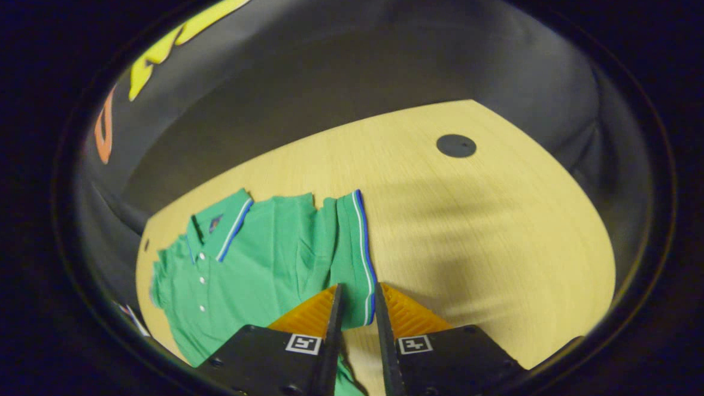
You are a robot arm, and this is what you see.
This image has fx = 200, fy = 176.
**The surface at 484,254 — depth? Round it.**
0.13 m

**For this image, is the surface at 295,139 less than 0.7 m away from the camera?**
Yes

**Depth estimate for the surface at 318,86, please. Round it.**
0.24 m

**Let me know the depth of the surface at 353,275. Round it.**
0.15 m

**Who is nearer to the camera, the surface at 316,299 or the surface at 299,218?**
The surface at 316,299

**What's the camera depth reading for the surface at 235,107? Round it.**
0.23 m

**how far the surface at 299,218 from the surface at 484,254
Round it.**
0.19 m

